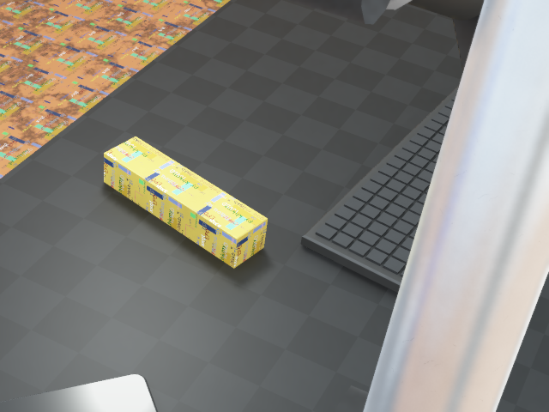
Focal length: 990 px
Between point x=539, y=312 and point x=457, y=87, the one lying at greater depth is point x=457, y=87.
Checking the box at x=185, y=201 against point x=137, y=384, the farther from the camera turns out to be the box at x=185, y=201.
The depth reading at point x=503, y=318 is 0.503 m.
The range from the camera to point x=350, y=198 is 1.024 m.
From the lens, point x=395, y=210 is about 1.017 m away.
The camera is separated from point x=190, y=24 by 3.243 m.
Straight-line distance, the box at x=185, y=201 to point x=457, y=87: 0.440 m.
